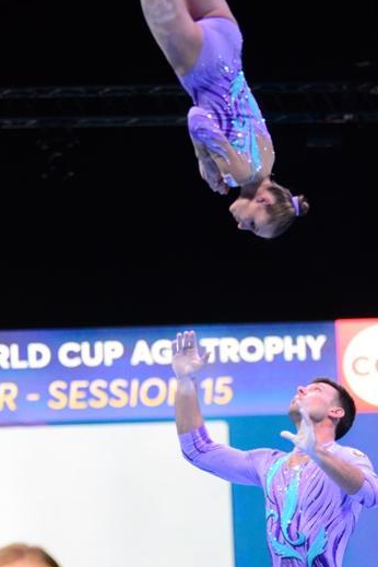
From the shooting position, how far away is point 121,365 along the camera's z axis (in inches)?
638

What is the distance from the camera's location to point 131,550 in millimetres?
15783

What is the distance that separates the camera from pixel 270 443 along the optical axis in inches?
629

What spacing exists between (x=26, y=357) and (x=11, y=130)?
128 cm

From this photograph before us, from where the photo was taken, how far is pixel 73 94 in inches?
590

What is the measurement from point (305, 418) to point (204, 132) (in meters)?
1.20

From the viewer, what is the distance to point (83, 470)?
15853 mm

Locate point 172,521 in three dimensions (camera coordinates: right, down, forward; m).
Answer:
(-0.08, 1.09, 15.82)

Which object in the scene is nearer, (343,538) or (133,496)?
(343,538)

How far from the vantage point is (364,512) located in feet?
52.4

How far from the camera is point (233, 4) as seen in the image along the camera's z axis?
585 inches

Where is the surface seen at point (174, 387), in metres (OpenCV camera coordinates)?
(-0.07, 0.48, 16.17)

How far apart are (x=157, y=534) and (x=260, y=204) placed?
5.42 m

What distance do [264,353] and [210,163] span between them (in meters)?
5.56

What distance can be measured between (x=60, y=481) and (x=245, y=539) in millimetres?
886

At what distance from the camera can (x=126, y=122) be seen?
15.4 meters

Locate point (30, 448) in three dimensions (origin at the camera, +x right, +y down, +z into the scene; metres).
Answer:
(-0.73, 0.75, 15.86)

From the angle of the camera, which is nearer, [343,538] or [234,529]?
[343,538]

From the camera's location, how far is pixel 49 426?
1596 centimetres

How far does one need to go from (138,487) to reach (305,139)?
1907 mm
